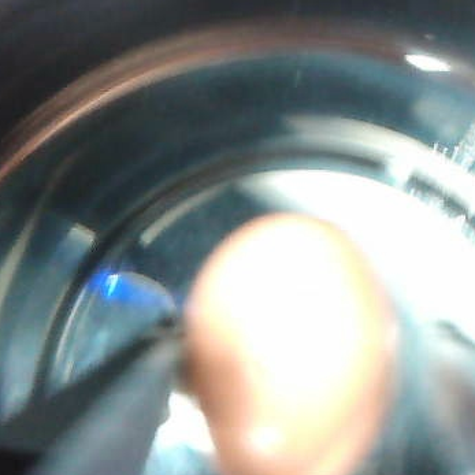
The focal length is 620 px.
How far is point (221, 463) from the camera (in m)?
0.12
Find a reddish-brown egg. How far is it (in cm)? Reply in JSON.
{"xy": [289, 345], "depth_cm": 12.2}
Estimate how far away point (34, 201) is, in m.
0.17
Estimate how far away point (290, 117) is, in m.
0.18
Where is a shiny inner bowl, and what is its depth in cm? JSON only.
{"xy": [23, 222], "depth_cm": 17.2}
